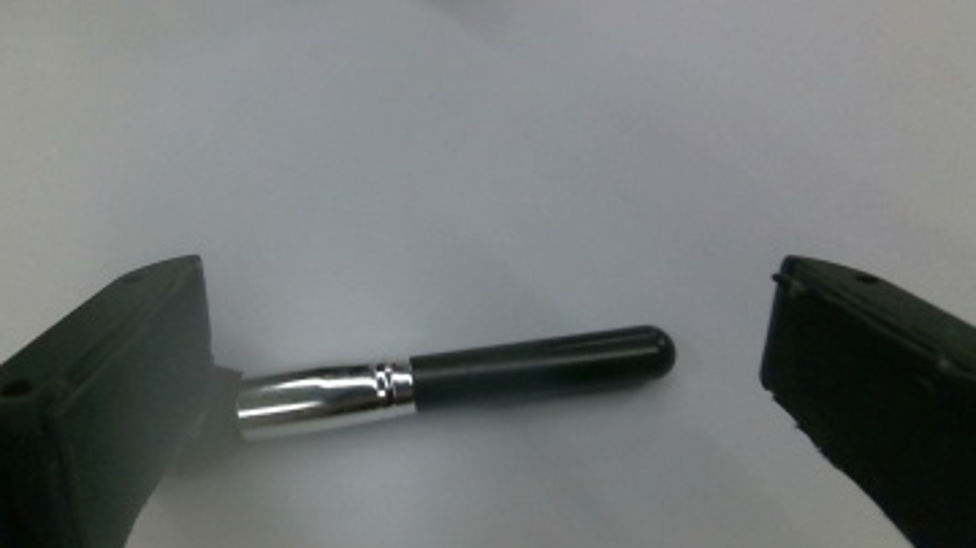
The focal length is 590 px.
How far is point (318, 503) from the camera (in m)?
0.171
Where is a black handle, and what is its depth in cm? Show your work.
Location: (570, 364)
Endpoints: (416, 385), (674, 350)
Size in pixels = sqrt((674 - 416)^2 + (385 - 350)^2) = 260 px
Actual size ≈ 7.6 cm
Depth = focal length * actual size / size in pixels = 590 * 7.6 / 260 = 17.2 cm
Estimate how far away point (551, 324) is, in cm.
19.2
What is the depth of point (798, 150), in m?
0.218
